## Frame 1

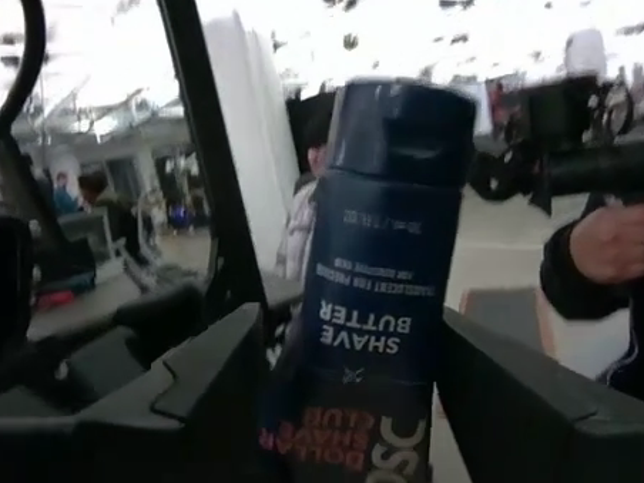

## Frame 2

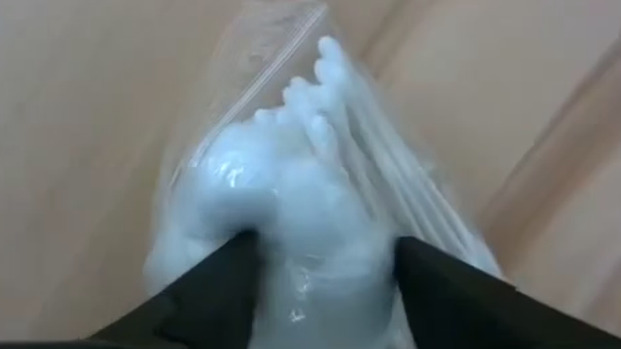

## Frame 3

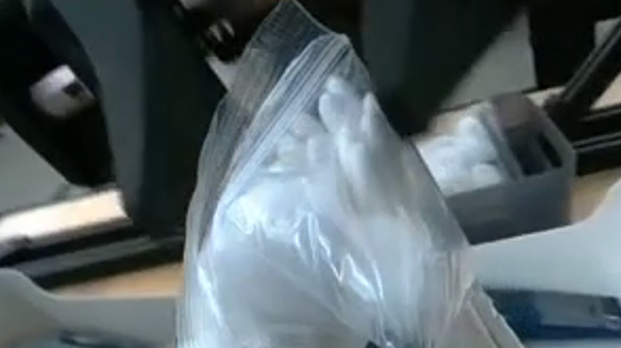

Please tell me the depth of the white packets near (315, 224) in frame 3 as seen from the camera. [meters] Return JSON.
{"estimate_m": 0.1}
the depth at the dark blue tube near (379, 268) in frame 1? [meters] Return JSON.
{"estimate_m": 0.1}
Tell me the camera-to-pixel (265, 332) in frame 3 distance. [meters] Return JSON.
{"estimate_m": 0.1}
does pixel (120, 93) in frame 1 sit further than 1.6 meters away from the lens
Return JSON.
{"estimate": true}
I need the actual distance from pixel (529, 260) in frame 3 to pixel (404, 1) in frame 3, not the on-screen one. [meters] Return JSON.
{"estimate_m": 0.3}
